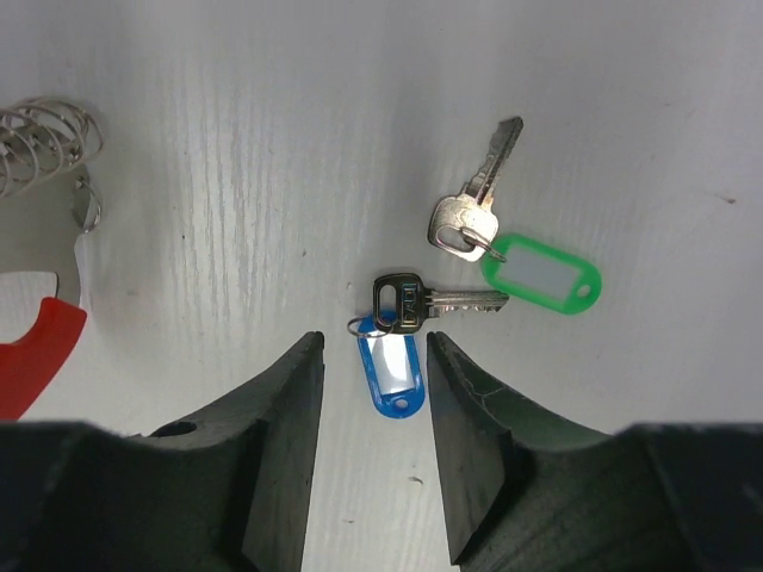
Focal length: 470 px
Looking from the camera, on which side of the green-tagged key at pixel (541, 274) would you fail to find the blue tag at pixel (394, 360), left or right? right
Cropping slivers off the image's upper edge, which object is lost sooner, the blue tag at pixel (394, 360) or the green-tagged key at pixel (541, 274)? the green-tagged key
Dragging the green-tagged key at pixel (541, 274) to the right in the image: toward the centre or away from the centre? away from the centre
